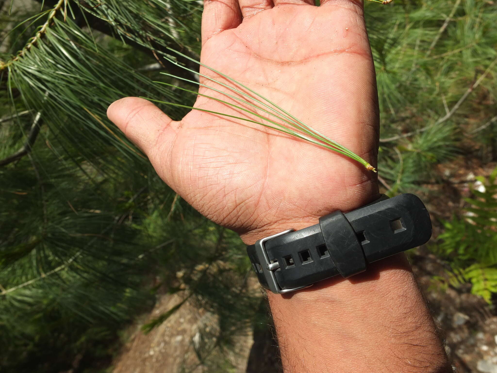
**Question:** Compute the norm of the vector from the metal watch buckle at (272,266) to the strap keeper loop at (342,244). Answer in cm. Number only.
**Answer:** 3.5

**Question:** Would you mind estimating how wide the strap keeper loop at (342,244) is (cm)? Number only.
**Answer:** 1.3

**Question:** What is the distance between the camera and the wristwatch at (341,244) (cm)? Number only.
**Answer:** 16.9

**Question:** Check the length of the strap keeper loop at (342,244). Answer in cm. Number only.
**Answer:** 2.8

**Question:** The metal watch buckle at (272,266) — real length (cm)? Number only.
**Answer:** 2.7

